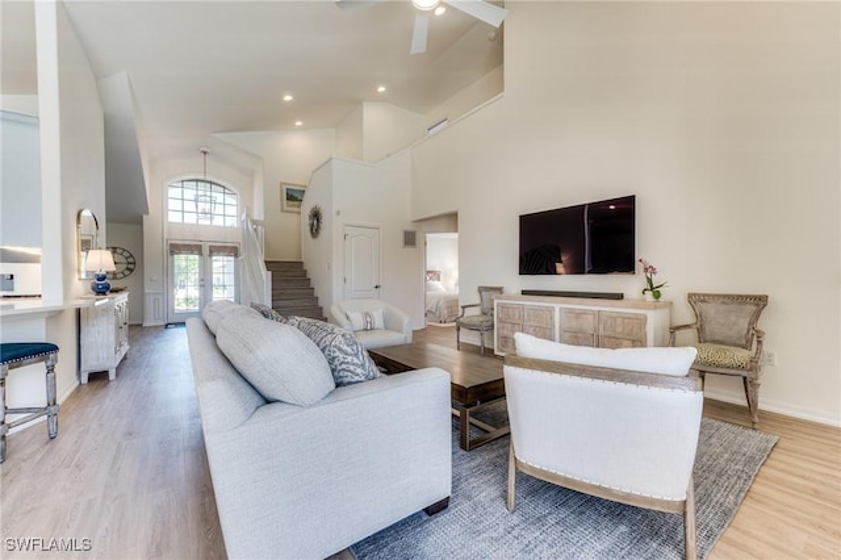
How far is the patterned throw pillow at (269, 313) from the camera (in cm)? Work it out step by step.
Edge pixels: (250, 303), (287, 321)
True size ≈ 31.6 cm
Apparent size = √((287 - 250)² + (321 - 303)²) = 41 px
Focal length ≈ 350 px
Distance = focal length × true size / apparent size = 350 × 31.6 / 41 = 269.8 cm
